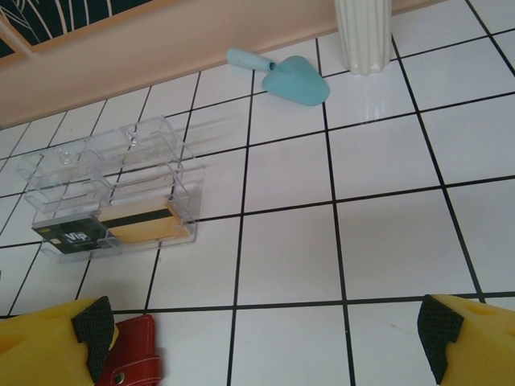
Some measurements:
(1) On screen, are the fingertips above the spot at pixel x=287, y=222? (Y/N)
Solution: N
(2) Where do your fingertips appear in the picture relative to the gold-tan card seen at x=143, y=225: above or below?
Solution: below
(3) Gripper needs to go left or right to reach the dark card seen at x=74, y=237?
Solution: left
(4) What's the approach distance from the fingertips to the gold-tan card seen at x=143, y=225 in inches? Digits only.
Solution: 8.8
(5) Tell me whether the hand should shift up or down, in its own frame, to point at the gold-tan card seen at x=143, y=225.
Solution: down
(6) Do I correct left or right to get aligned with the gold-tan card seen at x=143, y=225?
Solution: left
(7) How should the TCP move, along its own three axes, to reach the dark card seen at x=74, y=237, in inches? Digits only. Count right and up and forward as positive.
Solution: [-8.7, -5.5, 9.6]
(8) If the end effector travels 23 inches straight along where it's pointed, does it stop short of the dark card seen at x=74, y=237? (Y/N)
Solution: N
